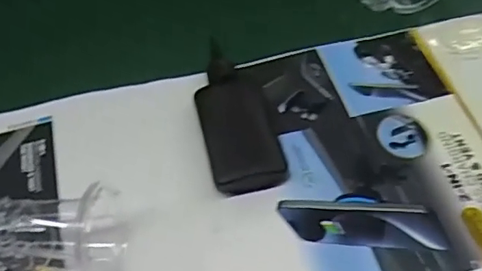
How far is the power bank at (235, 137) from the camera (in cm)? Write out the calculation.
Edge pixels: (229, 82), (254, 191)
Real size ≈ 8.6 cm
Apparent size = √((254 − 229)² + (191 − 82)²) = 112 px
Focal length ≈ 510 px
Depth = focal length × real size ÷ apparent size = 510 × 8.6 ÷ 112 = 39.2 cm
